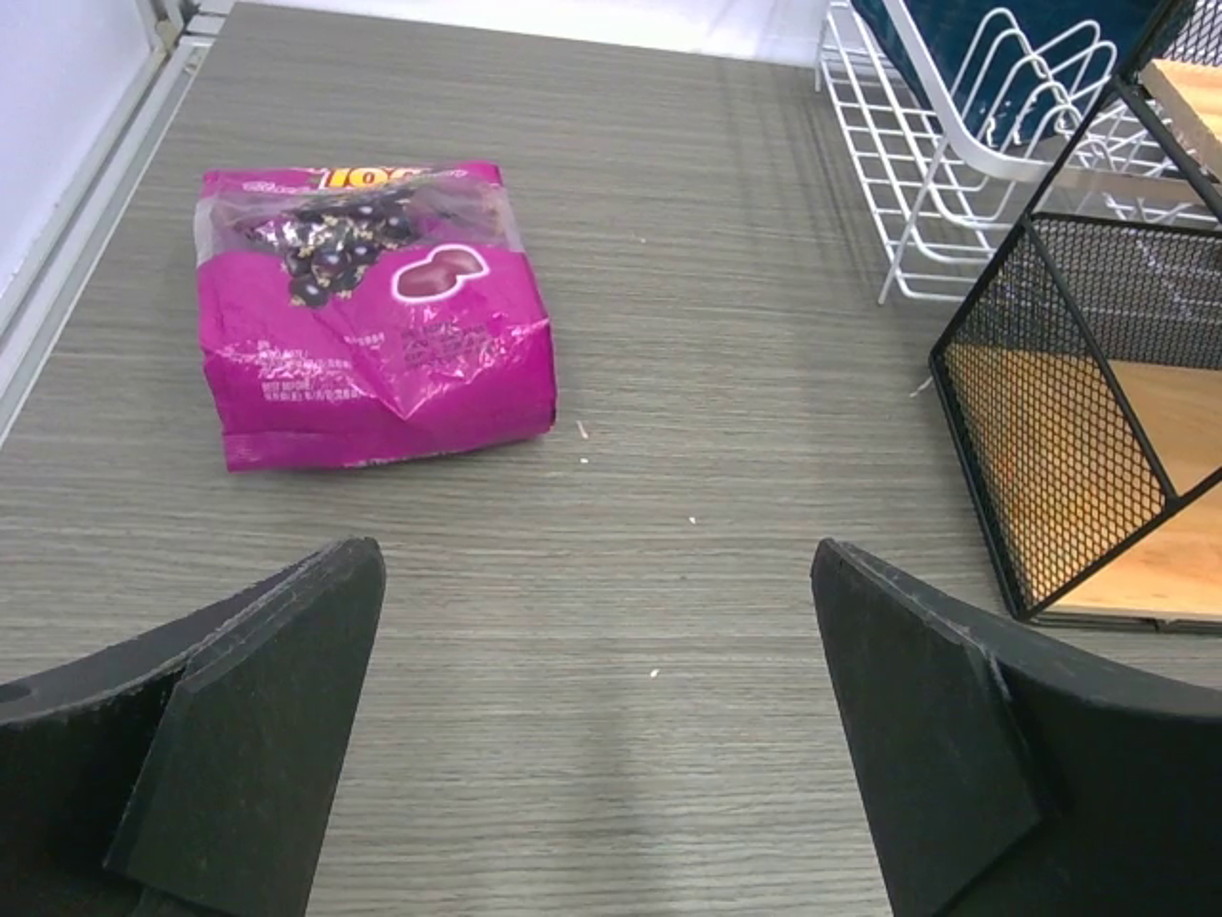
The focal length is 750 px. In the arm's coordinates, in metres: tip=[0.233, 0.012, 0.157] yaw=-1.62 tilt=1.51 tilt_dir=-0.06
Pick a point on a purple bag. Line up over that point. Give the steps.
Purple bag: at (375, 329)
Where the gripper would land: (548, 753)
Error right in the image ~ -0.075 m
Error up in the image ~ 0.134 m
Image right, in the arm's axes = (cos(yaw), sin(yaw)) = (cos(-1.62), sin(-1.62)) = (-0.049, -0.999)
Image up, in the arm's axes = (-sin(yaw), cos(yaw)) = (0.999, -0.049)
Move = error right * image right + error up * image up = -0.075 * (-0.049, -0.999) + 0.134 * (0.999, -0.049) = (0.138, 0.068) m
New position = tip + move = (0.233, 0.012) + (0.138, 0.068) = (0.371, 0.080) m
Distance to move = sqrt(0.138**2 + 0.068**2) = 0.154 m
Lined up to begin with (within 0.02 m)? 0.154 >= 0.02, so no
